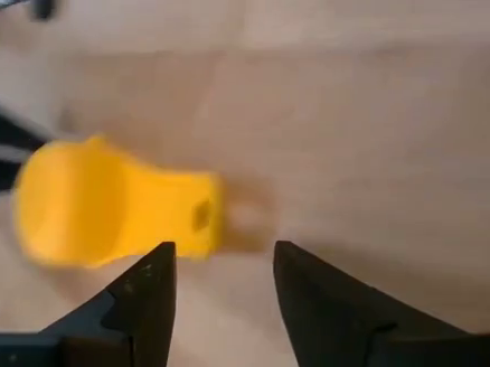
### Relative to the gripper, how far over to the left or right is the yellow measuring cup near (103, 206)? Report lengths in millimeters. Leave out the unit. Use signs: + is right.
-49

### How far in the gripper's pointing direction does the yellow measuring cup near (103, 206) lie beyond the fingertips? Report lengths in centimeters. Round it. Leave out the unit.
5

